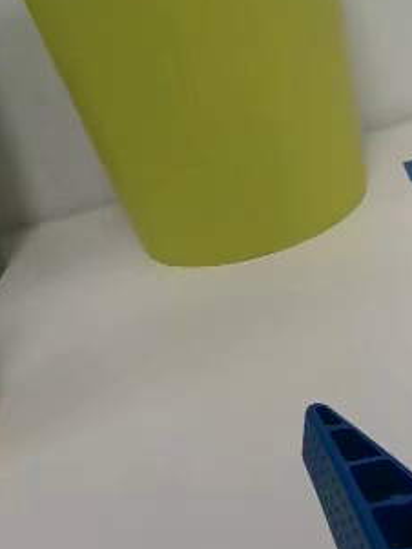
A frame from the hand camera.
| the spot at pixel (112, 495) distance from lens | 287mm |
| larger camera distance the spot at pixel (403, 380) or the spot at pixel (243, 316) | the spot at pixel (243, 316) |
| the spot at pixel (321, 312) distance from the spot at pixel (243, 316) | 42mm |
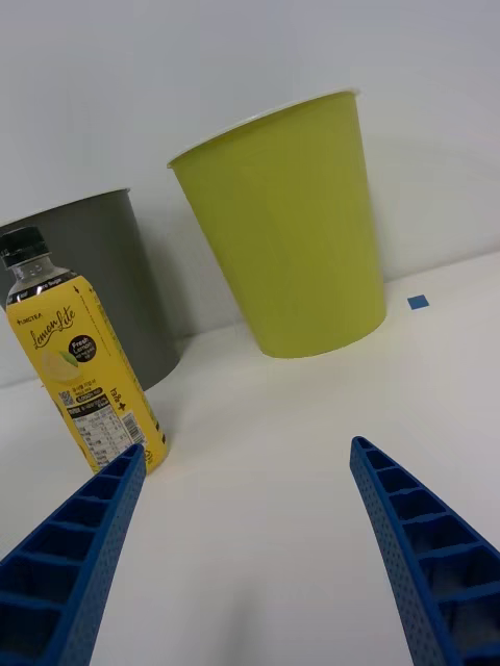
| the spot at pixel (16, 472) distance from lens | 417mm |
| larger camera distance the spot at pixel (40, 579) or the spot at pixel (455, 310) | the spot at pixel (455, 310) |
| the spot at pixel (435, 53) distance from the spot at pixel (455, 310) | 300mm |
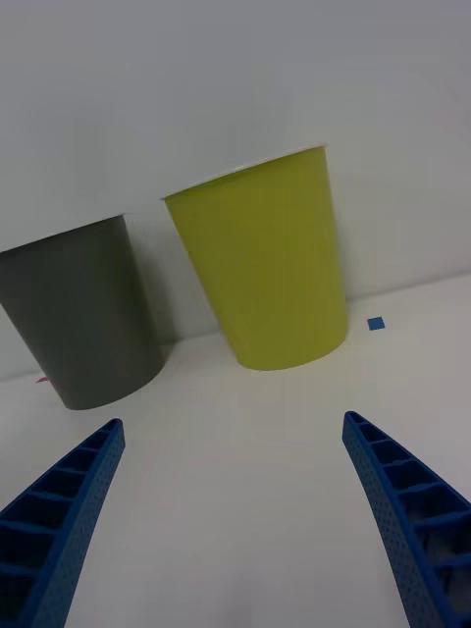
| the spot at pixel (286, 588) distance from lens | 220mm |
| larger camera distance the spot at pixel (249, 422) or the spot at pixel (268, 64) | the spot at pixel (268, 64) |
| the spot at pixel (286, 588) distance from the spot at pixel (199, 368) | 341mm |
